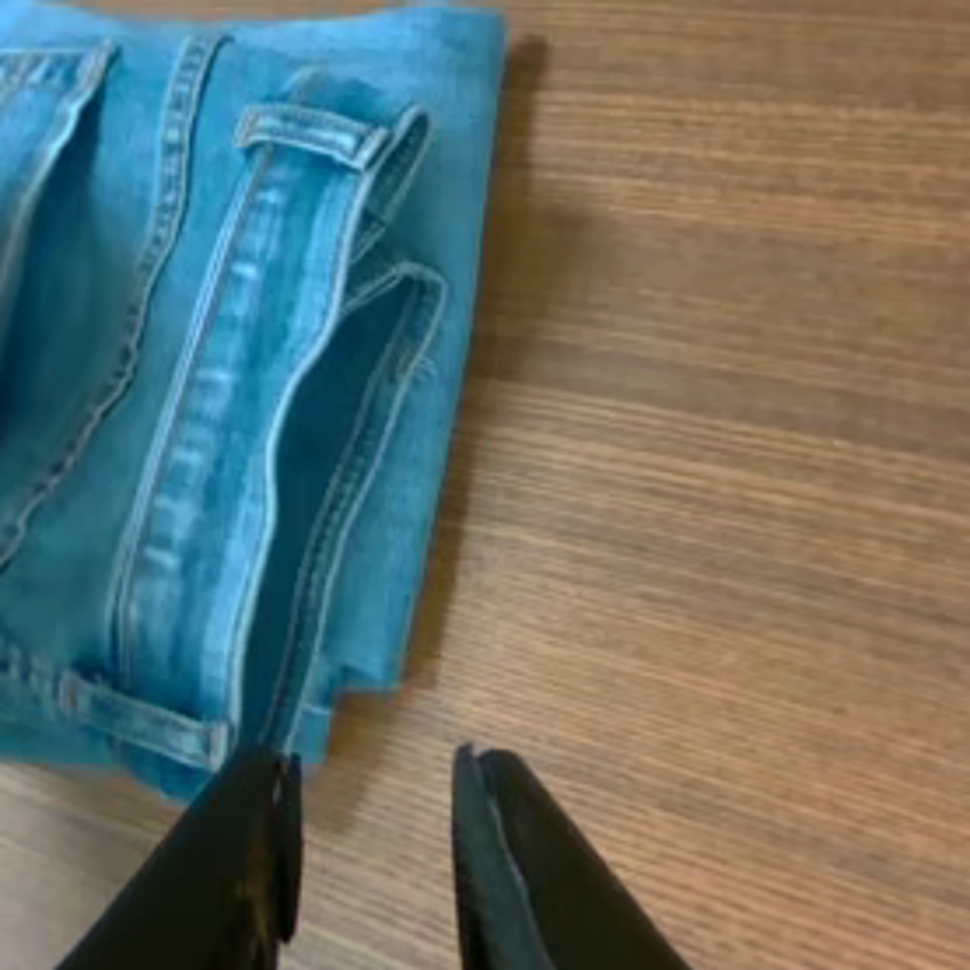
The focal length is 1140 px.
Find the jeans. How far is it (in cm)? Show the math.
Pixel: (141, 281)
Opposite edges: (38, 759), (165, 21)
Size in the image = sqrt((165 - 38)^2 + (759 - 21)^2) = 749 px
True size ≈ 24.4 cm
Distance from the camera = focal length * true size / size in the image = 1140 * 24.4 / 749 = 37.1 cm
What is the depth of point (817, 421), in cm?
29.3
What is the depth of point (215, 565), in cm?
30.7
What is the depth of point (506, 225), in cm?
34.0
